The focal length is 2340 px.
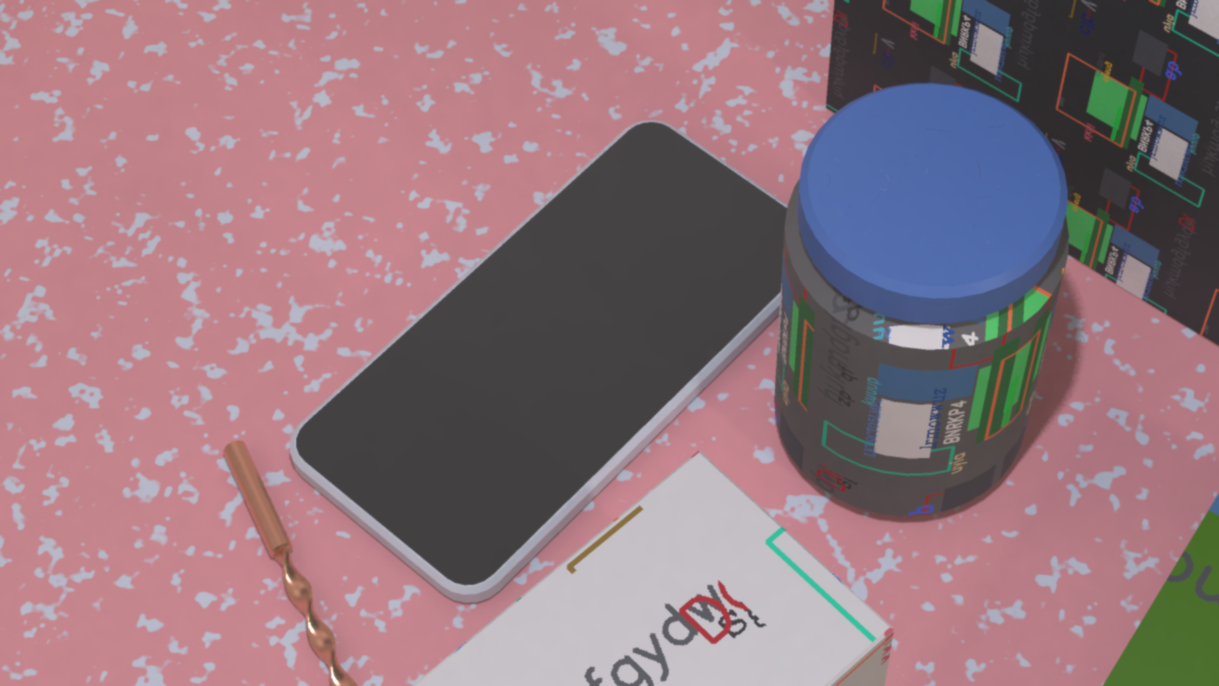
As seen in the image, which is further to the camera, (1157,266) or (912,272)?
(1157,266)

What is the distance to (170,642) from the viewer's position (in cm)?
62.7

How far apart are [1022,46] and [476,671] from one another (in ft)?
0.76

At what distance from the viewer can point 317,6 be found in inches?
29.36

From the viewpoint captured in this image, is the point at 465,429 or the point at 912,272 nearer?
the point at 912,272

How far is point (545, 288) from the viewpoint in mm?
675

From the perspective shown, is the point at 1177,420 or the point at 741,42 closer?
the point at 1177,420

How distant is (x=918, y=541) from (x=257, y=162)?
23.3cm

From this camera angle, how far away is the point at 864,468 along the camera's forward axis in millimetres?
618

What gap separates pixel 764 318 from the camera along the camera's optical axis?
669mm

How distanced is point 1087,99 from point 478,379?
0.18 m

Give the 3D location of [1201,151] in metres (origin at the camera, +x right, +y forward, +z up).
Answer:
(0.155, 0.613, 0.050)

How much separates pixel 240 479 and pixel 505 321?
87 mm

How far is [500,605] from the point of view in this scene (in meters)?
0.63

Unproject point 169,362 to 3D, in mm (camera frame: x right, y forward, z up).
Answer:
(-127, 675, -6)

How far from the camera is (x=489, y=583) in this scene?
626 millimetres

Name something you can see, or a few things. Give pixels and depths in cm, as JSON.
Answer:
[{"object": "jar", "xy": [917, 296], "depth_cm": 55.0}]

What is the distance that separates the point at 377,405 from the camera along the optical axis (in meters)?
0.66
